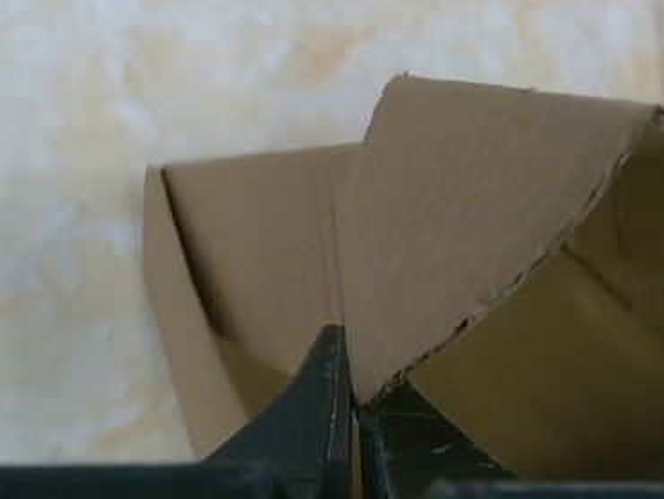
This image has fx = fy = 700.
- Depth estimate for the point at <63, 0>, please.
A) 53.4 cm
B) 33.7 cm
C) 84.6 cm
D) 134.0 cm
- B
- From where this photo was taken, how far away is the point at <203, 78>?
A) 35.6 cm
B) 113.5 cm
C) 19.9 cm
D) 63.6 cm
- A
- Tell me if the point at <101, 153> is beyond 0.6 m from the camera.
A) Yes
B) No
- B
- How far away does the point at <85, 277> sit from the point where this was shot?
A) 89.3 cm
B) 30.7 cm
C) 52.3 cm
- B
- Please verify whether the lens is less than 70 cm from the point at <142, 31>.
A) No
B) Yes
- B
